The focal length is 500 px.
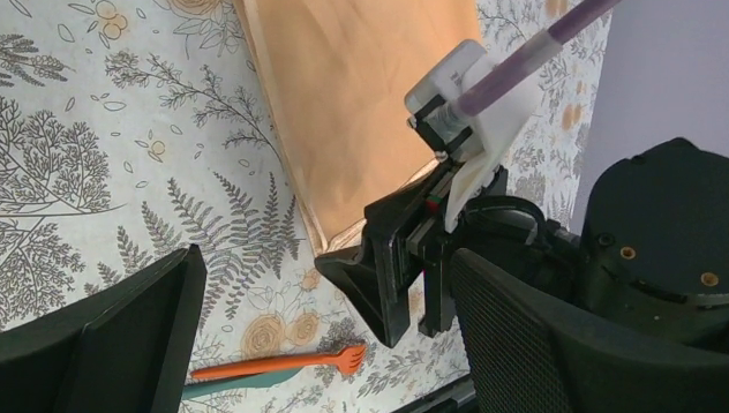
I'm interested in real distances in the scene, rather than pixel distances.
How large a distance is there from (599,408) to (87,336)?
0.254 ft

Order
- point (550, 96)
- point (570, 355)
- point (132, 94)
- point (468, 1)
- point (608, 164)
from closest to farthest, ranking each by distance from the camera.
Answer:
point (570, 355)
point (132, 94)
point (468, 1)
point (550, 96)
point (608, 164)

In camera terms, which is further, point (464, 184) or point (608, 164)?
point (608, 164)

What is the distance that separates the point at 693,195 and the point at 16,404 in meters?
0.192

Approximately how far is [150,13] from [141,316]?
19.7 centimetres

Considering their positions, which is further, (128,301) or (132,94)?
(132,94)

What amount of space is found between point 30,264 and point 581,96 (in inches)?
29.48

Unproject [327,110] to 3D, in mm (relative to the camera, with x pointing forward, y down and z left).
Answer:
(350, -68, 27)

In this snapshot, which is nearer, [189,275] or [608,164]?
[189,275]

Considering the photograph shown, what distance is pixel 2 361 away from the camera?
0.059 metres

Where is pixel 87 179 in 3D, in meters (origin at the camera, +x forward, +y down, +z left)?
(0.234, -0.013, 0.137)

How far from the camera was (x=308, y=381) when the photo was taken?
0.398 m

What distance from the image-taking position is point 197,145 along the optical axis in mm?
278

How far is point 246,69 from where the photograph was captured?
0.961 feet

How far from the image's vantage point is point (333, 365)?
420 mm

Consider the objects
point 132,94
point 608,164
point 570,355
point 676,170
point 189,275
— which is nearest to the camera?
point 570,355

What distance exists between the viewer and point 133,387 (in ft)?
0.313

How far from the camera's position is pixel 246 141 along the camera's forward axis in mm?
304

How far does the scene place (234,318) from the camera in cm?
32.5

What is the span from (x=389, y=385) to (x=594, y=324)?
43.4 cm

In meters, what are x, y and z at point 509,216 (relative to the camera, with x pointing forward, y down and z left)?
(0.254, 0.005, -0.072)

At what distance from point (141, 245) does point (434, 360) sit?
38.6 cm

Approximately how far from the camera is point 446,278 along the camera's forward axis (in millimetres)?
255
